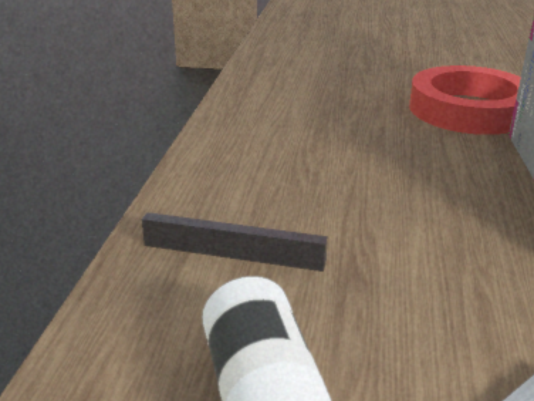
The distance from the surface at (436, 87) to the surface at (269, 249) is 32 centimetres.
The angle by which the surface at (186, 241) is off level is 90 degrees.
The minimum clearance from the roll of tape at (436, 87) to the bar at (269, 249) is 23 centimetres.
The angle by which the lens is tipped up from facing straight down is 60 degrees.
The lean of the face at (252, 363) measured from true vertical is 65 degrees.
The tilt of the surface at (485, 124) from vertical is 0 degrees.
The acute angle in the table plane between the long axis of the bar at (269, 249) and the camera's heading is 76 degrees.
